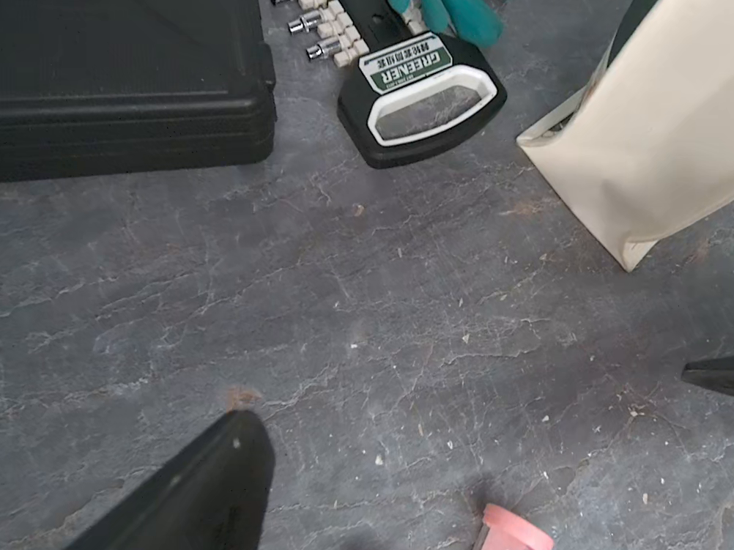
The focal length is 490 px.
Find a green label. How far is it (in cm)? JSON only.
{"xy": [415, 58], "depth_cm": 36.1}
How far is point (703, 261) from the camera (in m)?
0.415
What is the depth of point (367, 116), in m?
0.351
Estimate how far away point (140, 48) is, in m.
0.274
